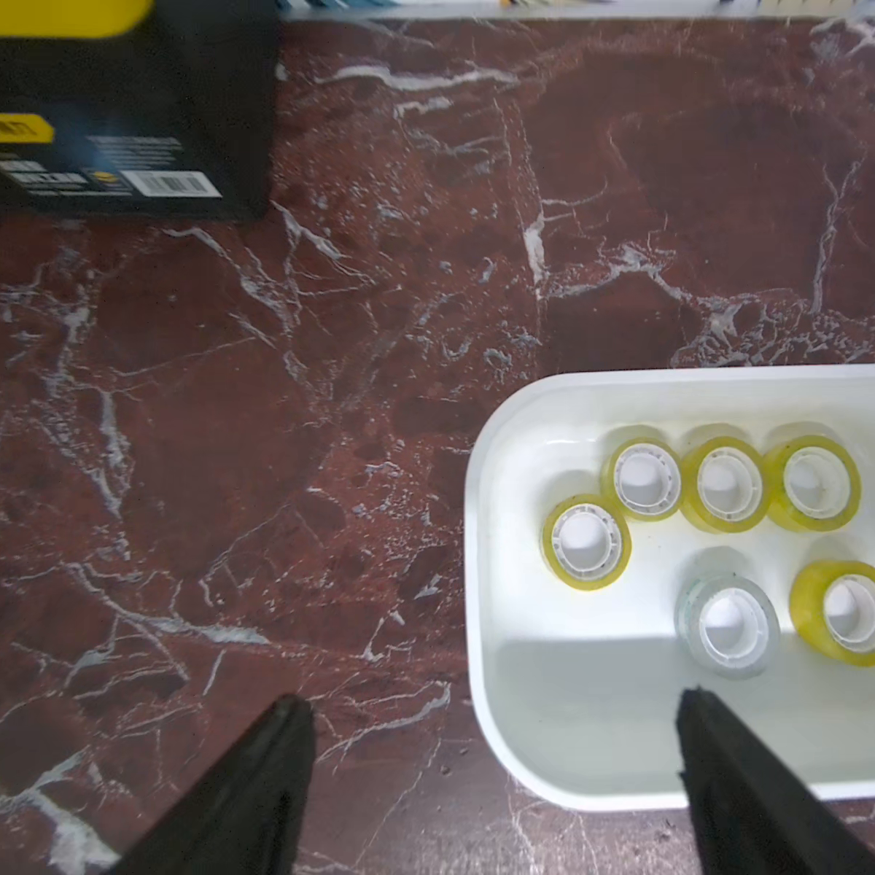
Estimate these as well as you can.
Is the yellow roll at (x=827, y=463) neither left of the centre nor in the exact middle of the photo?
[1] yes [2] no
Answer: 1
If y coordinates were measured upward from the bottom edge of the photo, which of the tape roll at (x=847, y=612) or the yellow roll at (x=827, y=463) would have the smaller y?
[1] the tape roll [2] the yellow roll
Answer: 1
Reading the image from its top edge downward, does the yellow roll at (x=827, y=463) come after the tape roll at (x=847, y=612)?
[1] no [2] yes
Answer: 1
